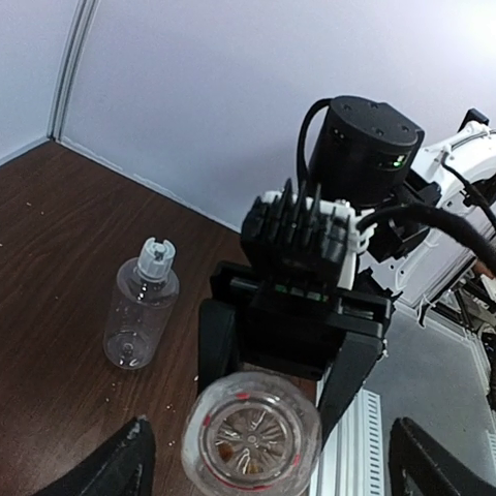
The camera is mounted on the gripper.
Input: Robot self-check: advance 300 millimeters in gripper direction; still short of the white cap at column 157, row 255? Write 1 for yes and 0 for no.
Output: 0
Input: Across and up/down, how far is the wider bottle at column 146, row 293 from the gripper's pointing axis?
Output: left 12.4 centimeters; down 8.0 centimeters
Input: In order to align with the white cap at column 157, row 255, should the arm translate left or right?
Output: left
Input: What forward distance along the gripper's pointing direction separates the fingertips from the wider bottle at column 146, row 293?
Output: around 22.0 centimeters
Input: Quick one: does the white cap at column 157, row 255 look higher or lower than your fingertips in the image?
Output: higher
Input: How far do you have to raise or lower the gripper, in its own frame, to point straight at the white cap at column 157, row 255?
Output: down 4.0 centimeters
